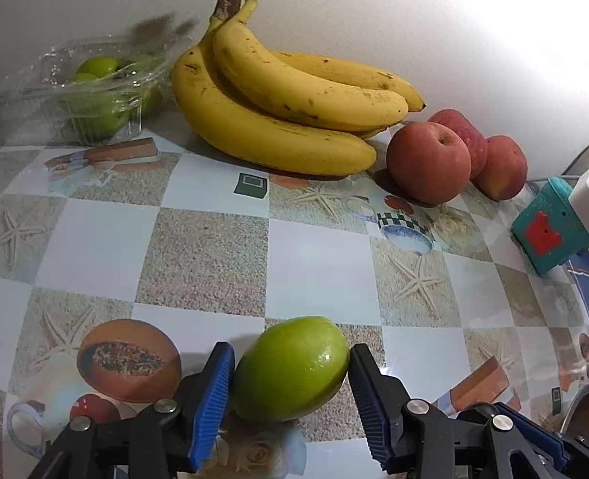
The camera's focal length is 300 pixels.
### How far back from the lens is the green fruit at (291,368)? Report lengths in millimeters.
100 mm

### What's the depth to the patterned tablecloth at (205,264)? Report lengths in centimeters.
15.3 cm

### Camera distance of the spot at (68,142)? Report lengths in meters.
0.188 m

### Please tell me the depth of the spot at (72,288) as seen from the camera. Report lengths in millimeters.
123 mm

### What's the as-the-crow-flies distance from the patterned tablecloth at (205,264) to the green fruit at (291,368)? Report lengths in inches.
3.1 in

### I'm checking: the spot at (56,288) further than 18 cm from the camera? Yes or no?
no

